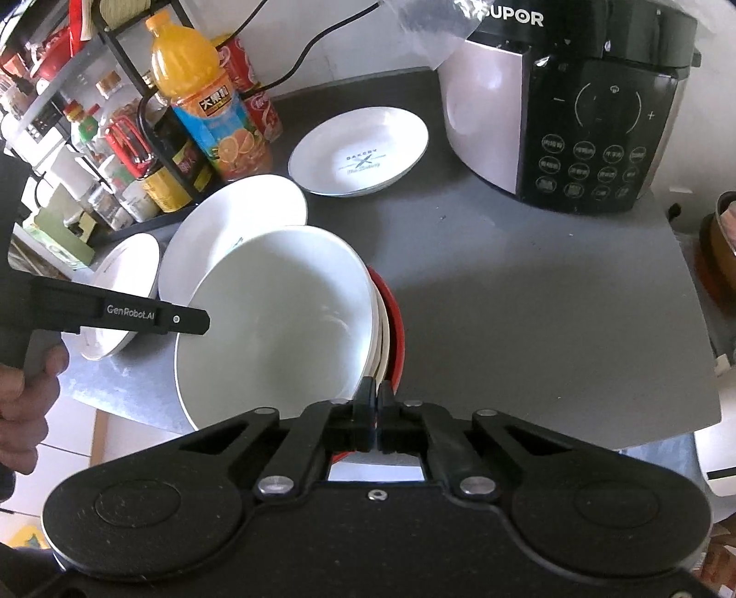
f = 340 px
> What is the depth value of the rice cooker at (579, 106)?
180 millimeters, roughly.
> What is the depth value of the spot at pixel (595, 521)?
39 millimeters, roughly.
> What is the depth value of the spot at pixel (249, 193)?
399 millimeters, roughly.
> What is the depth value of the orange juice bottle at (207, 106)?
321 millimeters, roughly.
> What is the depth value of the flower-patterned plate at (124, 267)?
434 millimeters, roughly.
